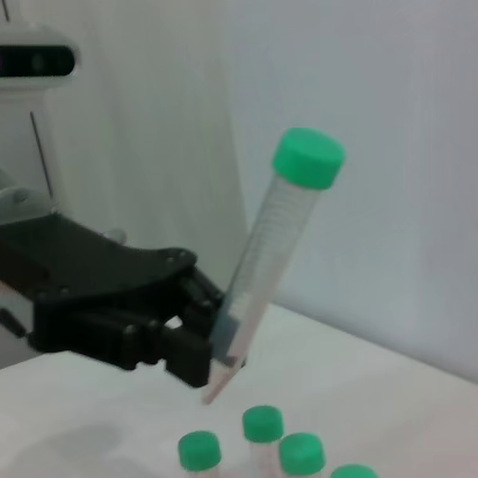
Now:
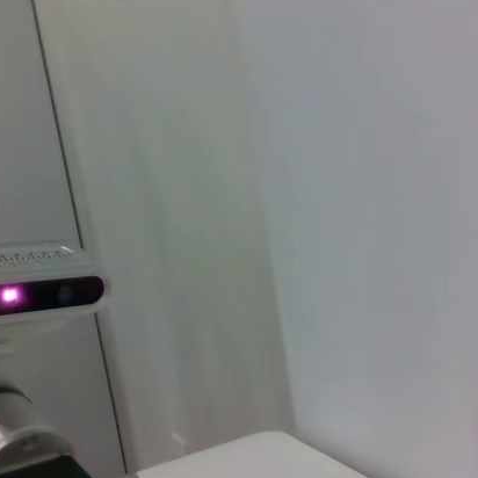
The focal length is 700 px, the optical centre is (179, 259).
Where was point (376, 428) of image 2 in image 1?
[328, 277]
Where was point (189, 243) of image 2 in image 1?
[145, 124]
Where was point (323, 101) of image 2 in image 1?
out of view
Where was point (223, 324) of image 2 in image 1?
[181, 204]
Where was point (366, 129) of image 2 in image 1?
out of view
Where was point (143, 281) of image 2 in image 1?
[99, 169]
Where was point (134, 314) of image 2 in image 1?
[91, 204]
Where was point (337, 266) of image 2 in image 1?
[291, 123]
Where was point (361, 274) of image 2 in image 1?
[314, 128]
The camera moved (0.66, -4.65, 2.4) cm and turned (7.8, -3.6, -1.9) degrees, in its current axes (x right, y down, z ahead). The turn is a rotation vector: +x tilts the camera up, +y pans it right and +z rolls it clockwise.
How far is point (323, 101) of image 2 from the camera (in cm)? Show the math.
Match in image 1: out of view, so can't triangulate
Estimated depth ≈ 73.4 cm
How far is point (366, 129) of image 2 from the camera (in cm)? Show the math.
Match in image 1: out of view, so can't triangulate
Estimated depth ≈ 68.0 cm
